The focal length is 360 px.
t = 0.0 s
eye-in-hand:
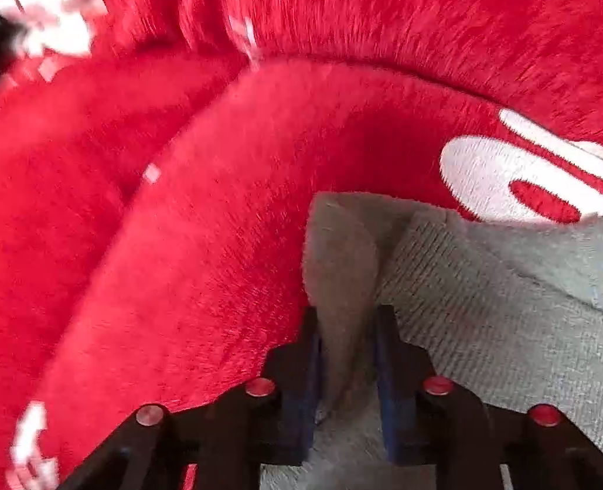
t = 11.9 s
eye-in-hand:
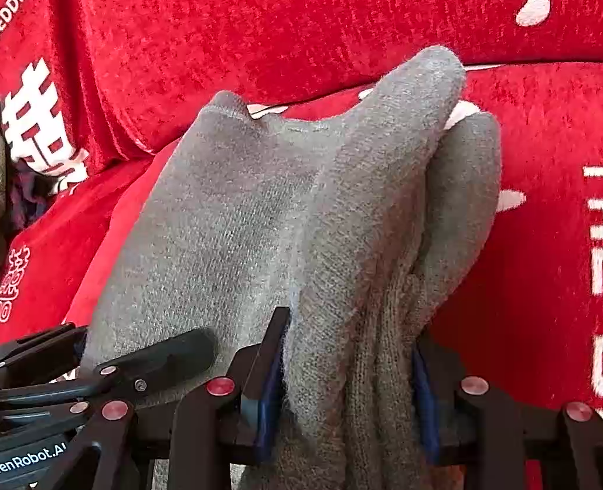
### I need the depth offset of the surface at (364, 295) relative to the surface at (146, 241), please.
approximately -9.0 centimetres

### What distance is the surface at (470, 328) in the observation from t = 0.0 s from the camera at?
approximately 12.4 centimetres

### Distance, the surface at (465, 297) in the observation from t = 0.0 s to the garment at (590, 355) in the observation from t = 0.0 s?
approximately 6.7 centimetres

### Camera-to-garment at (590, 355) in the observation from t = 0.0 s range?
approximately 11.3 centimetres

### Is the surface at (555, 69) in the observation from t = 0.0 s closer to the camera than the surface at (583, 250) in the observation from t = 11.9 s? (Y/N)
Y

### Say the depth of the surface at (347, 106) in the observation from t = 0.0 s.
approximately 20.5 centimetres

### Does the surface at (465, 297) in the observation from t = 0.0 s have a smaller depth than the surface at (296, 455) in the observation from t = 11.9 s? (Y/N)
N

